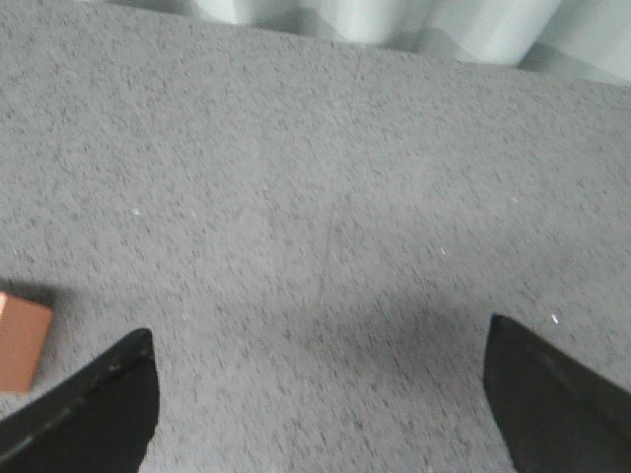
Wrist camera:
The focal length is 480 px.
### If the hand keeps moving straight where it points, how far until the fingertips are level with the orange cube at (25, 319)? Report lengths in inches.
Approx. 7.0 in

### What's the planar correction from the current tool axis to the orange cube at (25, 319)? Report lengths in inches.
Left by 7.5 in; down by 3.9 in

